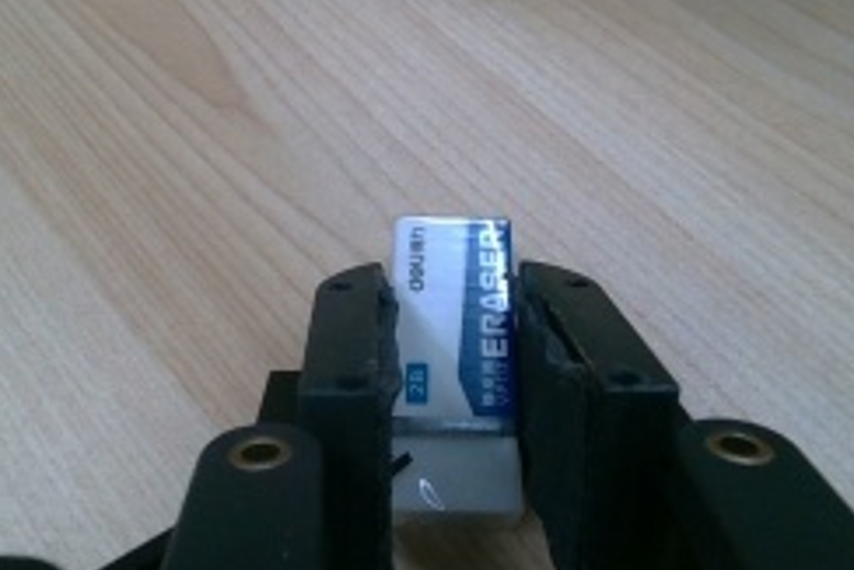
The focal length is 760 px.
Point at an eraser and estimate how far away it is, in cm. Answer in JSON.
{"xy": [456, 480], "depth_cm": 8.1}
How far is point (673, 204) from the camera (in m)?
0.12
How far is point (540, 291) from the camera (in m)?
0.09
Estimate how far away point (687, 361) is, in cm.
11.2
